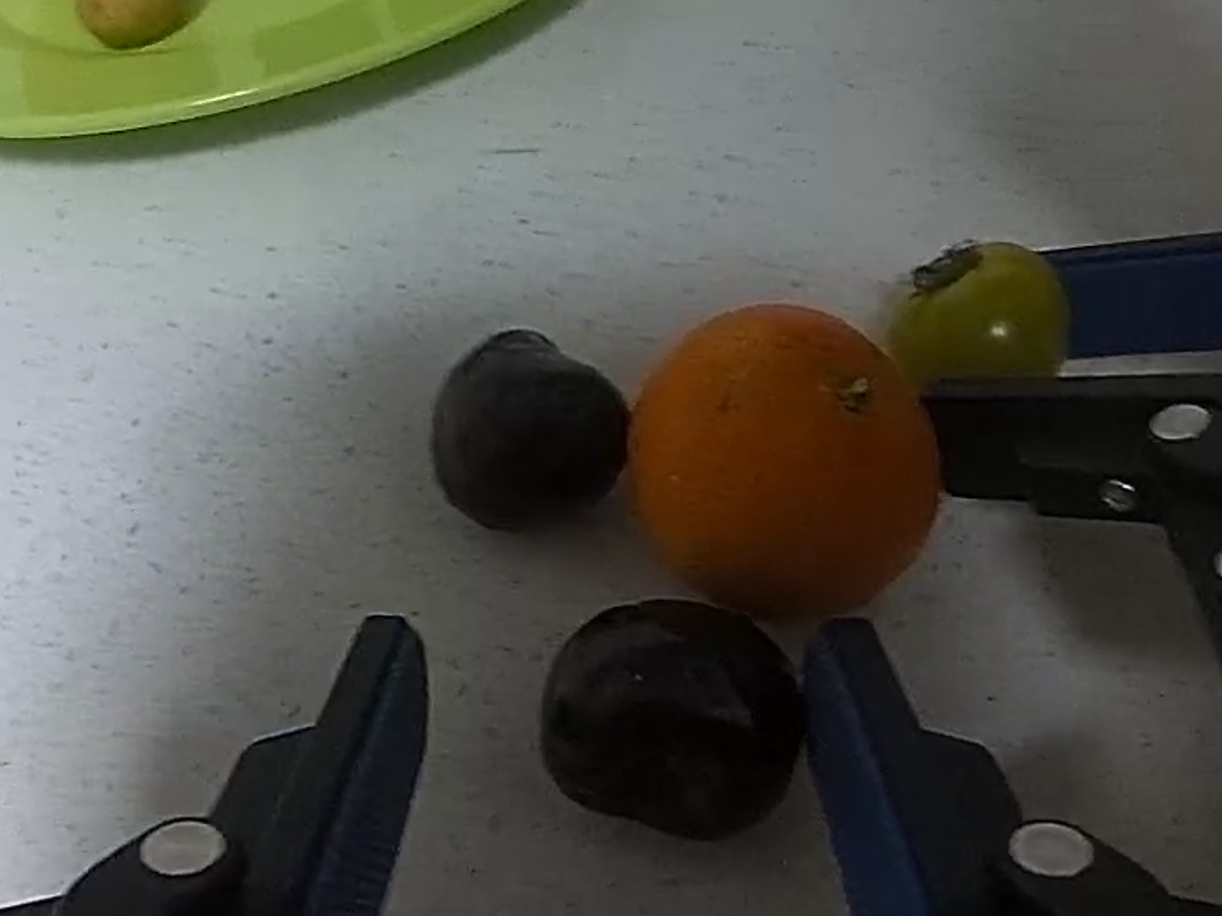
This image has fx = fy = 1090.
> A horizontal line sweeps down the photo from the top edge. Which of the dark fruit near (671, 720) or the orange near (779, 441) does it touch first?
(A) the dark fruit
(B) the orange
(B) the orange
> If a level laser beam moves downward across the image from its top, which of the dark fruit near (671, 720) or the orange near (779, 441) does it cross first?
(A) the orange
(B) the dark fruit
(A) the orange
